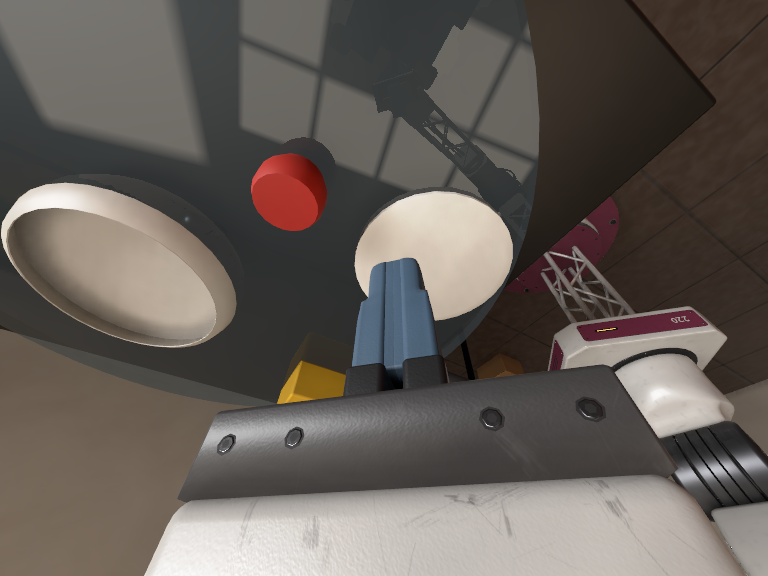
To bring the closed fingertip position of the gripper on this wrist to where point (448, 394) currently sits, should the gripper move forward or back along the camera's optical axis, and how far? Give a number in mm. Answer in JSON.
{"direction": "back", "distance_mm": 68}

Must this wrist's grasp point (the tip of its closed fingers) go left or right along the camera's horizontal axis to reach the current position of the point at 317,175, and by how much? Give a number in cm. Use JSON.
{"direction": "left", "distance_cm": 9.1}

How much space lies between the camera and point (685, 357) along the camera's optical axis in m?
0.688

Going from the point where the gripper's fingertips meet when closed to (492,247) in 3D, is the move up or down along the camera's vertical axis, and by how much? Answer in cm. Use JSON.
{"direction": "up", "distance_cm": 6.5}

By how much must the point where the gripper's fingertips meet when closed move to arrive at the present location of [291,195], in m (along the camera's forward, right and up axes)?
(0.212, -0.120, 0.113)

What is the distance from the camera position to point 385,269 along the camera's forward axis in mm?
114

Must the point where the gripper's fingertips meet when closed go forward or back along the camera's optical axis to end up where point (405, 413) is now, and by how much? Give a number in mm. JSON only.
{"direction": "back", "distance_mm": 69}

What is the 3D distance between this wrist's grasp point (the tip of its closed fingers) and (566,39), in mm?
412

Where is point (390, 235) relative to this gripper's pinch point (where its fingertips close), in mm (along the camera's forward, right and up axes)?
(305, 1, 82)

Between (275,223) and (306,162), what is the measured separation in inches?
3.45

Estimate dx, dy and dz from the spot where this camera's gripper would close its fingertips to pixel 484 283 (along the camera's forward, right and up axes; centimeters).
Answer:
(36.2, 16.5, 1.0)

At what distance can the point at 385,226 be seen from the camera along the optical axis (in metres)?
0.426

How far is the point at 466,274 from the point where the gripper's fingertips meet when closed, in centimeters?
37.4

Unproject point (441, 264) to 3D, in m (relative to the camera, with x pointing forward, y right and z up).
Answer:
(0.467, 0.094, 0.038)

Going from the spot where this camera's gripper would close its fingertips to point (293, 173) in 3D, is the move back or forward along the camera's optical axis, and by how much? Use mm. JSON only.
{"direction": "forward", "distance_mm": 197}

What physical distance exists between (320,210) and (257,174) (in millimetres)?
81

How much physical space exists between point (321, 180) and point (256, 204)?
8.6 centimetres

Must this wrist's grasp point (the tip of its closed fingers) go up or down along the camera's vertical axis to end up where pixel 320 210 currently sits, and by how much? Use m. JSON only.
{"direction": "up", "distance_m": 0.101}

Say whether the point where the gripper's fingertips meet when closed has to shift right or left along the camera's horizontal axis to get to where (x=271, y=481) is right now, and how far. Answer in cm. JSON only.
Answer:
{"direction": "left", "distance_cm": 3.2}

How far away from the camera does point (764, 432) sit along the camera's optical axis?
6.180 feet
